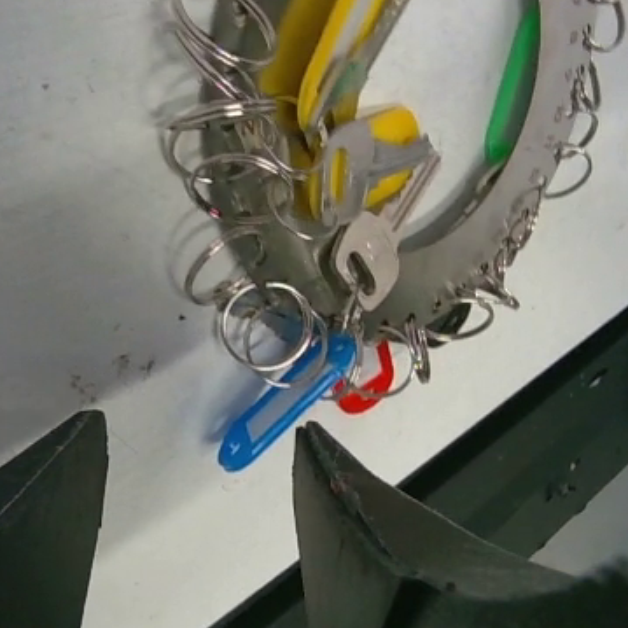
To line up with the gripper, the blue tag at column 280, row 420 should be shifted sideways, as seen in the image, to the left.
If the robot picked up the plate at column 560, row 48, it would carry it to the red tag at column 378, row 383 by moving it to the left in the frame.
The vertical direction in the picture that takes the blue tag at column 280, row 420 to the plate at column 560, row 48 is up.
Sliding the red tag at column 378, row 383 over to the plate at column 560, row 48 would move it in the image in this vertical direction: up.
